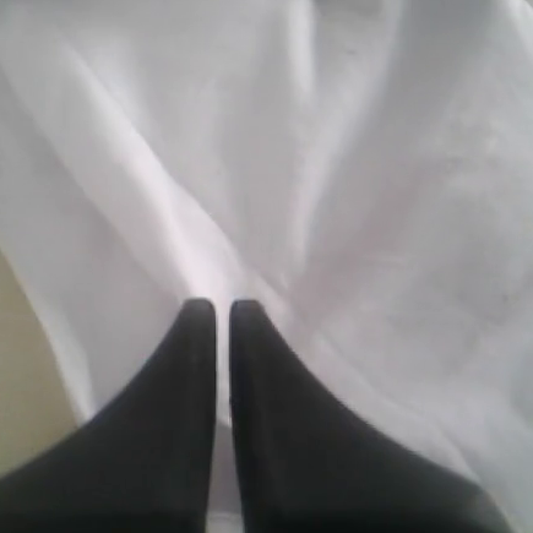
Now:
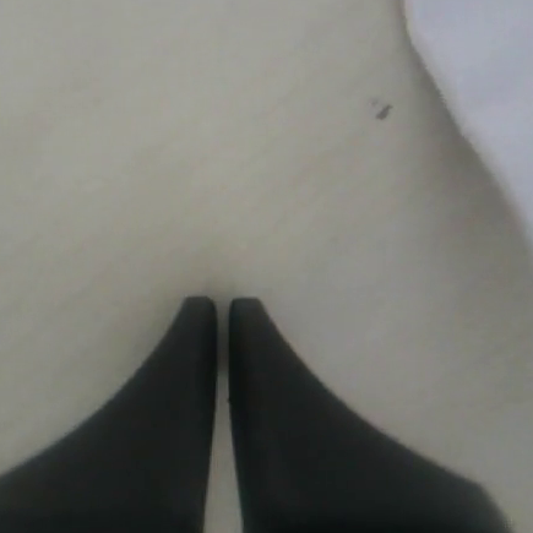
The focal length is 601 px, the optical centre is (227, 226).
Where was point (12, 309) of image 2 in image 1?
[144, 27]
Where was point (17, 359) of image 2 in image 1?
[141, 48]
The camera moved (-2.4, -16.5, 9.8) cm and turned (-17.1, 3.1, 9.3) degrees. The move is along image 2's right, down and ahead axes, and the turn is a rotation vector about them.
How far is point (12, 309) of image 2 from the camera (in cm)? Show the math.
Match in image 1: (144, 27)
Lens distortion: small
Without the rotation = (144, 27) rotated by (17.1, -3.1, -9.3) degrees = (41, -181)
Disparity in y = -181 - 309 = -490 px
Pixels from centre = -181 - 226 = -407 px
Depth = (focal length * move down - pixels from centre * move ahead) / disparity = (601 * (-16.5) - (-407) * 9.8) / (-490) = (-9916.5 - (-3988.6)) / (-490) = -5927.9 / (-490) = 12.1 cm
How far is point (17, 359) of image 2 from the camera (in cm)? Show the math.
Match in image 1: (141, 48)
Lens distortion: small
Without the rotation = (141, 48) rotated by (17.1, -3.1, -9.3) degrees = (44, -153)
Disparity in y = -153 - 359 = -512 px
Pixels from centre = -153 - 226 = -379 px
Depth = (focal length * move down - pixels from centre * move ahead) / disparity = (601 * (-16.5) - (-379) * 9.8) / (-512) = (-9916.5 - (-3714.2)) / (-512) = -6202.3 / (-512) = 12.1 cm
